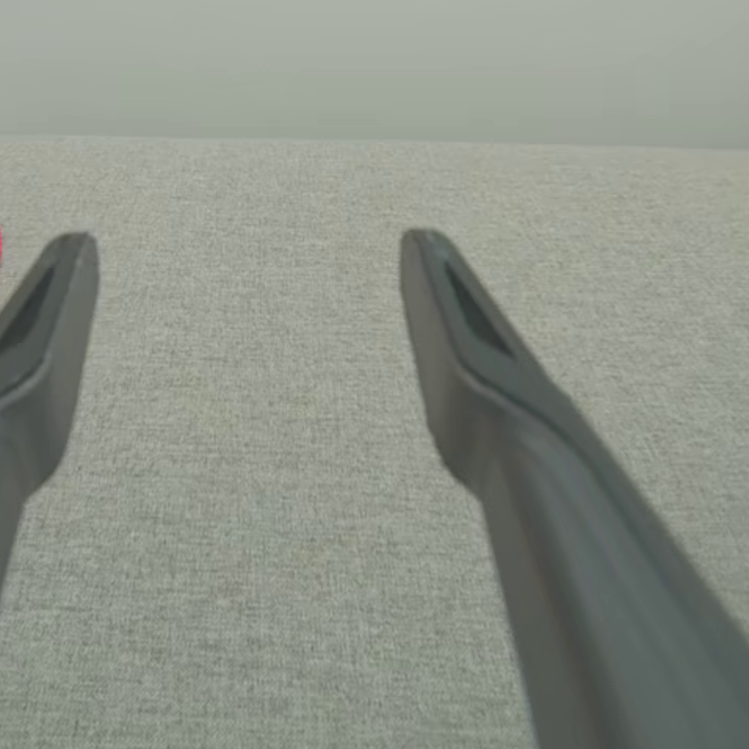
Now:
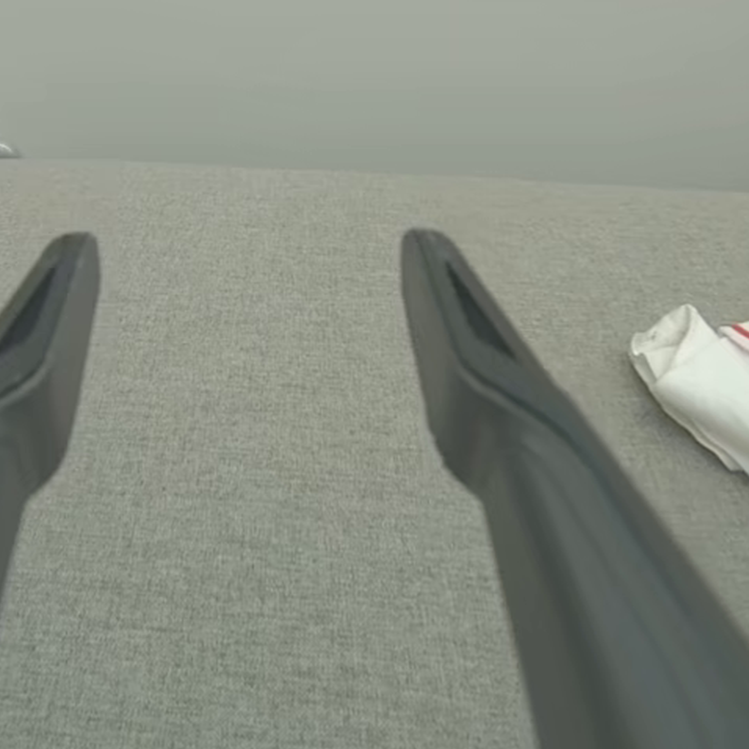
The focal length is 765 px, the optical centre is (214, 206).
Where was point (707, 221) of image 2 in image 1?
[639, 178]
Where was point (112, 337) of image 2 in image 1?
hidden
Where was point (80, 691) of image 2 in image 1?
out of view
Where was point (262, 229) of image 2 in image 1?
[194, 201]
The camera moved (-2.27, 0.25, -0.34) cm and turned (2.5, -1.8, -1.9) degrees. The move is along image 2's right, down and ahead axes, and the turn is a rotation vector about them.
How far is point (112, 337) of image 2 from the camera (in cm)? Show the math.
Match in image 1: hidden, so can't triangulate
Estimated depth ≈ 31.9 cm
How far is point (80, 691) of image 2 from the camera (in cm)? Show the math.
Match in image 1: out of view, so can't triangulate
Estimated depth ≈ 20.2 cm
